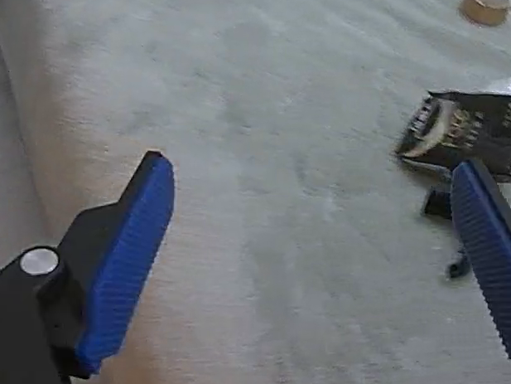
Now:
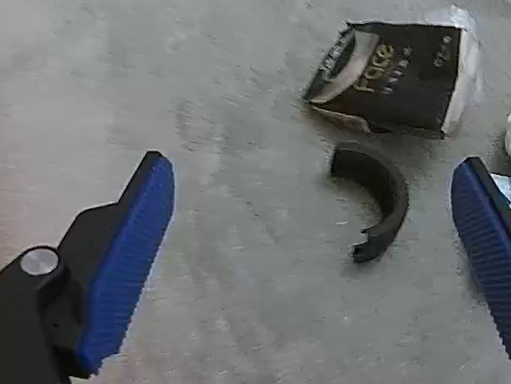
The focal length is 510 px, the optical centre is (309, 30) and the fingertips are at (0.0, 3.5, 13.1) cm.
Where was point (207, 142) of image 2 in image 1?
[323, 188]
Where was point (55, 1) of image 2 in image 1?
[167, 65]
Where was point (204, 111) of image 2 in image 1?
[318, 163]
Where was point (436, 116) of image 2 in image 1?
[506, 164]
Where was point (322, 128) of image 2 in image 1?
[412, 176]
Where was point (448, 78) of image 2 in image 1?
out of view
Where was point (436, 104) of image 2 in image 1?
[506, 155]
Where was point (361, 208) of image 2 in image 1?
[449, 236]
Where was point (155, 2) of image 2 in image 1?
[260, 70]
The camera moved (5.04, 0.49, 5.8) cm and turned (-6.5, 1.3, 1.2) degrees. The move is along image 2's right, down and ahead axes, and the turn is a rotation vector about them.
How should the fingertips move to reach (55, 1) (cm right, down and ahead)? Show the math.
In image 1: (167, 65)
Lens distortion: too large to triangulate
Estimated depth ~ 28.8 cm
Right of the camera ~ -15.8 cm
Down from the camera ~ -1.8 cm
Offset = (right, down, depth) - fingertips = (-15.8, -1.8, 28.8) - (0.0, 3.5, 13.1) = (-15.8, -5.3, 15.7) cm
Between the fingers? no
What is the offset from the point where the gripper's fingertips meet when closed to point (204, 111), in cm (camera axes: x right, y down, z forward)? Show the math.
In image 1: (318, 163)
Lens distortion: small
With the camera's turn undone = (318, 163) rotated by (6.5, -1.3, -1.2) degrees = (308, 103)
Disparity in x = 308 - 204 = 104 px
Pixels from centre = 308 - 309 = -1 px
Depth = (focal length * move right - pixels from centre * move ahead) / disparity = (510 * 5.04 - (-1) * 5.8) / 104 = (2570.4 - (-5.8)) / 104 = 2576.2 / 104 = 24.8 cm
Right of the camera = (x - centre x) * depth / focal length = (204 - 309) * 24.8 / 510 = -5.1 cm
Down from the camera = (y - centre y) * depth / focal length = (111 - 30) * 24.8 / 510 = 3.9 cm
Offset = (right, down, depth) - fingertips = (-5.1, 3.9, 24.8) - (0.0, 3.5, 13.1) = (-5.1, 0.4, 11.7) cm
Between the fingers? no
